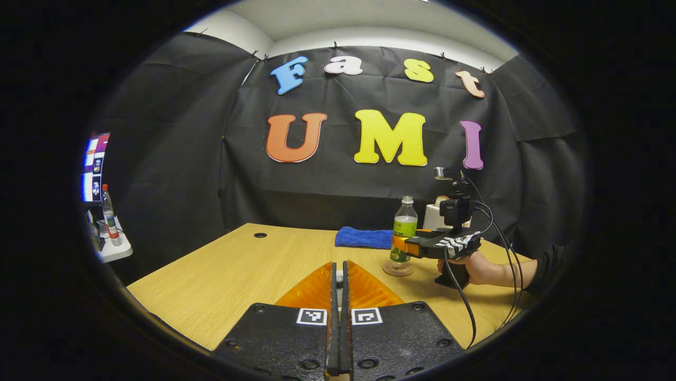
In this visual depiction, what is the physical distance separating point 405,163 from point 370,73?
616mm

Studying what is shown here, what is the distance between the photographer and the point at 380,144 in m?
0.700

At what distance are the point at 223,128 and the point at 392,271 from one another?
105.8 centimetres

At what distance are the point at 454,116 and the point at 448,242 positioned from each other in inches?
31.64

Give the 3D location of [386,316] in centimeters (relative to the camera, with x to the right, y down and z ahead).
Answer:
(2.3, 6.8, 6.0)

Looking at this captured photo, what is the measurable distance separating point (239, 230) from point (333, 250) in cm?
41.3

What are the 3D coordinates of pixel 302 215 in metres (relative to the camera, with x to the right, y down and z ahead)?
(-0.160, 0.106, 0.735)

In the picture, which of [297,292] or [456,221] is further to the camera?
[456,221]

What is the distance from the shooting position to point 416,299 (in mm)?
249

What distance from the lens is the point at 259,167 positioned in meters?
0.747

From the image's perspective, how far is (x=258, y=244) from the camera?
0.505 metres

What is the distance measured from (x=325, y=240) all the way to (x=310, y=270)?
220mm

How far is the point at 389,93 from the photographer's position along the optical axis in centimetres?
68.5

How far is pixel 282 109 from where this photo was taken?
2.480ft

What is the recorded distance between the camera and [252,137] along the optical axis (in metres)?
0.751

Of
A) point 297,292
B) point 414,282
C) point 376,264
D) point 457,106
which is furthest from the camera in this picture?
point 457,106

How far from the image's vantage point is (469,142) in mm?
610

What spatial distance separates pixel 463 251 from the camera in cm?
20.0

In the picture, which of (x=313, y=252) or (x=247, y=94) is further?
(x=247, y=94)

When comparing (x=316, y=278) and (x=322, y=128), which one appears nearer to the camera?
(x=316, y=278)

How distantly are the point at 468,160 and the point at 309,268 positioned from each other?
0.835 m

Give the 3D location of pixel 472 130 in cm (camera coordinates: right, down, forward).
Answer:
(68.3, -37.2, 60.0)

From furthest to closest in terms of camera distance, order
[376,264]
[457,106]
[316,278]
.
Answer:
[457,106]
[376,264]
[316,278]
